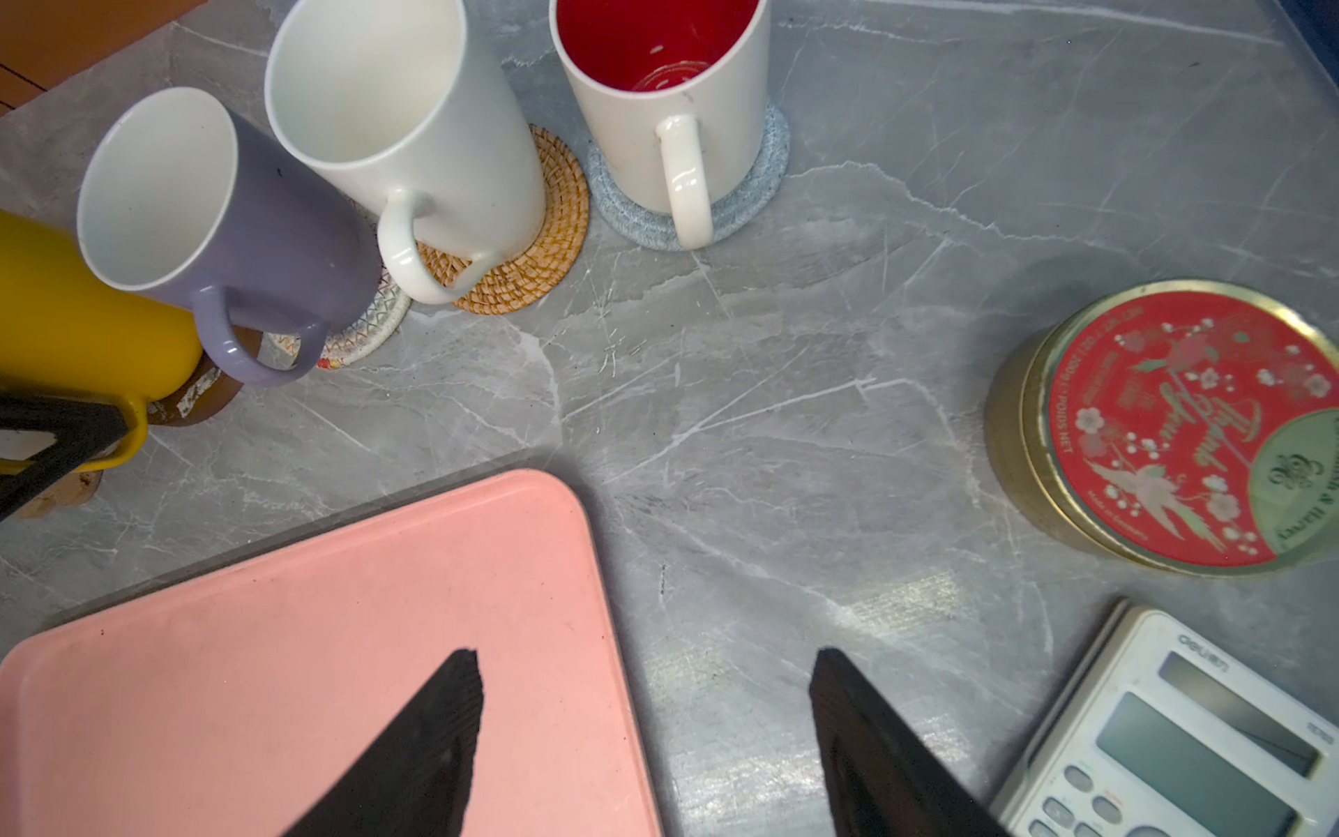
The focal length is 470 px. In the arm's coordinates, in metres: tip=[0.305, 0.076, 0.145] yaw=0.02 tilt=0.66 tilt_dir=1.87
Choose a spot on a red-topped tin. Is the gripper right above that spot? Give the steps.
Red-topped tin: pixel (1174, 427)
Where the gripper would land: (708, 566)
Offset right in the image: about 0.167 m
Offset up in the image: about 0.053 m
Image right, in the arm's axes = (cos(yaw), sin(yaw)) = (cos(0.02), sin(0.02)) = (1.000, 0.020)
Image up, in the arm's axes = (-sin(yaw), cos(yaw)) = (-0.020, 1.000)
Move = offset right * image right + offset up * image up = 0.167 * (1.000, 0.020) + 0.053 * (-0.020, 1.000) = (0.166, 0.056) m
New position = tip + move = (0.305, 0.076) + (0.166, 0.056) = (0.471, 0.132) m
Distance to move = sqrt(0.166^2 + 0.056^2) = 0.175 m
Lined up (within 0.02 m)? 0.175 >= 0.02, so no
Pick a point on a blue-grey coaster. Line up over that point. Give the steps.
Blue-grey coaster: pixel (754, 189)
Where the gripper would land: (708, 566)
Offset right in the image: about 0.028 m
Offset up in the image: about 0.173 m
Image right, in the arm's axes = (cos(yaw), sin(yaw)) = (cos(0.02), sin(0.02)) = (1.000, 0.020)
Image up, in the arm's axes = (-sin(yaw), cos(yaw)) = (-0.020, 1.000)
Move = offset right * image right + offset up * image up = 0.028 * (1.000, 0.020) + 0.173 * (-0.020, 1.000) = (0.025, 0.174) m
New position = tip + move = (0.305, 0.076) + (0.025, 0.174) = (0.330, 0.250) m
Distance to move = sqrt(0.025^2 + 0.174^2) = 0.176 m
Lined up to begin with (within 0.02 m)? 0.176 >= 0.02, so no
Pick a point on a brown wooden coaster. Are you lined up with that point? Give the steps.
Brown wooden coaster: pixel (210, 395)
Where the gripper would land: (708, 566)
Offset right in the image: about -0.294 m
Offset up in the image: about 0.088 m
Image right, in the arm's axes = (cos(yaw), sin(yaw)) = (cos(0.02), sin(0.02)) = (1.000, 0.020)
Image up, in the arm's axes = (-sin(yaw), cos(yaw)) = (-0.020, 1.000)
Move = offset right * image right + offset up * image up = -0.294 * (1.000, 0.020) + 0.088 * (-0.020, 1.000) = (-0.296, 0.082) m
New position = tip + move = (0.305, 0.076) + (-0.296, 0.082) = (0.009, 0.158) m
Distance to move = sqrt((-0.296)^2 + 0.082^2) = 0.307 m
Lined up (within 0.02 m)? 0.307 >= 0.02, so no
